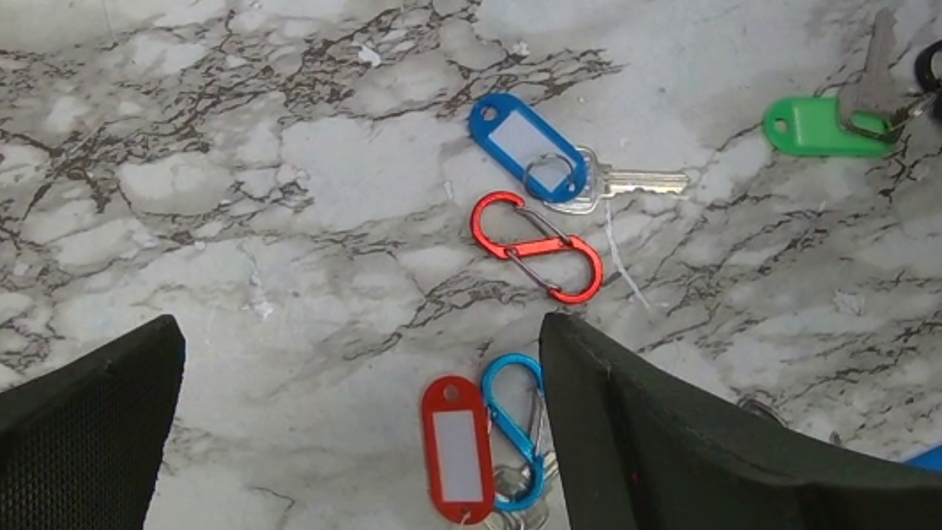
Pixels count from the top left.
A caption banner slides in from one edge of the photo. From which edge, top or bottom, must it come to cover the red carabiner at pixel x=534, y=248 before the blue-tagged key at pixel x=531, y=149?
Bottom

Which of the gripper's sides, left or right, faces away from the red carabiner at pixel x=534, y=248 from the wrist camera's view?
Left

